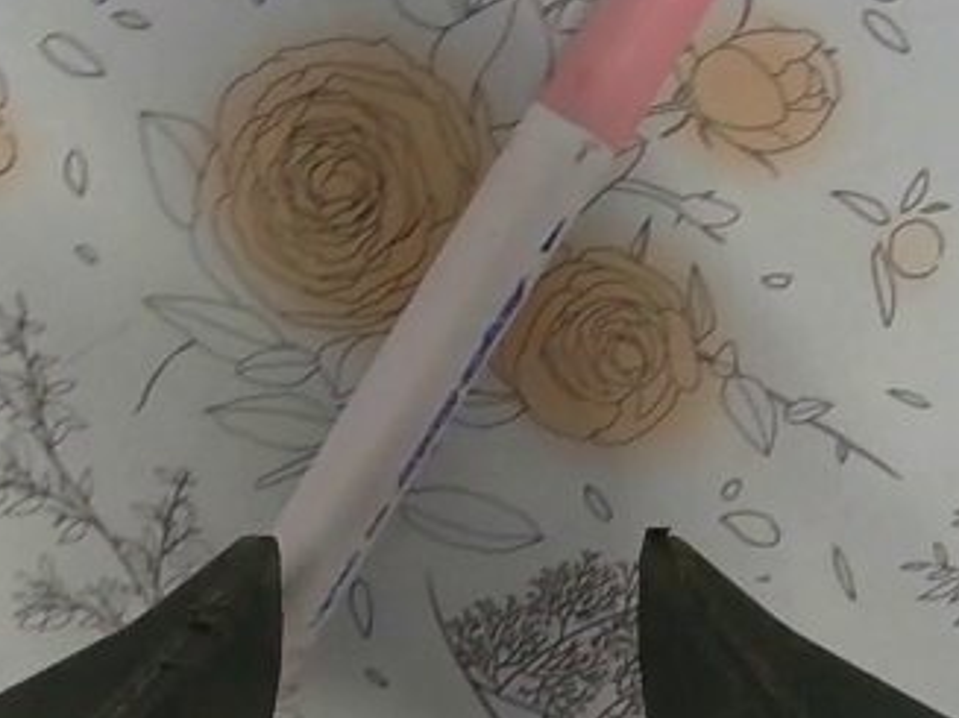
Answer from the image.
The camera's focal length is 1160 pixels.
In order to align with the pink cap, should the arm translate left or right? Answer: Right.
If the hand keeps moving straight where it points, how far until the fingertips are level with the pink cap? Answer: 0.047 m along the approach axis.
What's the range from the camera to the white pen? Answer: Somewhere near 0.152 m.
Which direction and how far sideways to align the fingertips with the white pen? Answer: It comes to 0.002 m right.
